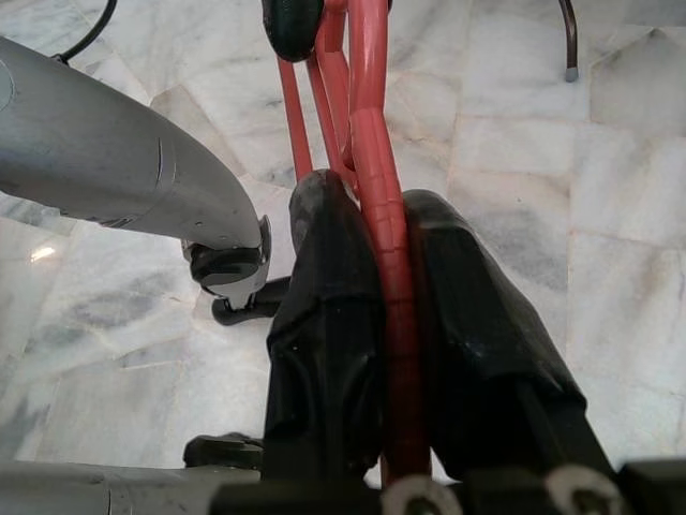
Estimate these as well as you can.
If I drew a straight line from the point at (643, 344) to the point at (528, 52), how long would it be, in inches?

26.8 in or so.

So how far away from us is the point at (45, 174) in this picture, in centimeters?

Approximately 24.2 cm.

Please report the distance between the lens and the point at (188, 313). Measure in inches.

Around 32.5 in.

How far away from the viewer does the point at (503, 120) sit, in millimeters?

About 944 mm.

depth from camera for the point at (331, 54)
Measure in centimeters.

I'd say 13.3 cm.

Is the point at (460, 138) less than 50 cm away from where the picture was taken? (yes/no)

No.

